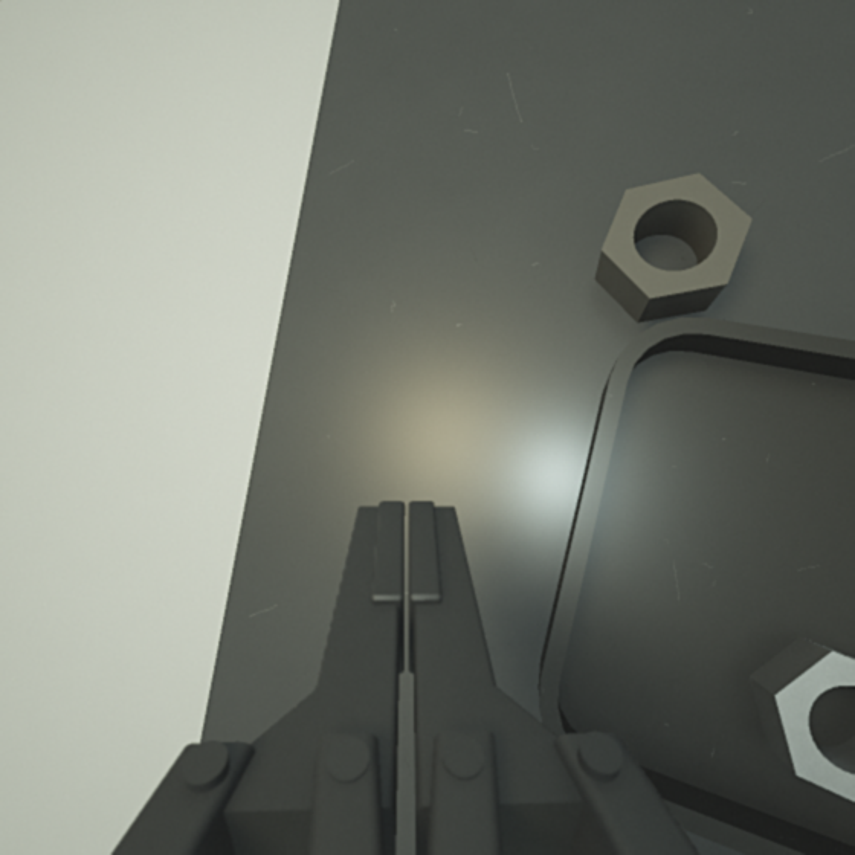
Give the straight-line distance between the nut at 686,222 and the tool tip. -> 143 mm
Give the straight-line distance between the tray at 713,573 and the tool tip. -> 106 mm
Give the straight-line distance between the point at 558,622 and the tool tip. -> 67 mm
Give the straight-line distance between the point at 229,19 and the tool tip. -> 277 mm
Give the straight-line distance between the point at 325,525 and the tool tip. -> 88 mm
